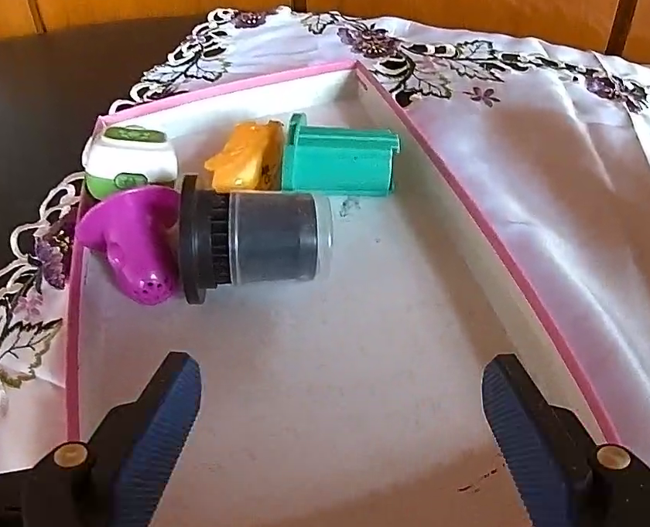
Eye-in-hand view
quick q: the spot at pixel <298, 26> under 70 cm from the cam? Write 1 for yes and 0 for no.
1
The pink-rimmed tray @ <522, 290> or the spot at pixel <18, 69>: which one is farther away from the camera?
The spot at pixel <18, 69>
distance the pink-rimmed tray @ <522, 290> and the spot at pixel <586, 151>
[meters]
~0.178 m
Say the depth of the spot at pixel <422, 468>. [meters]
~0.168 m
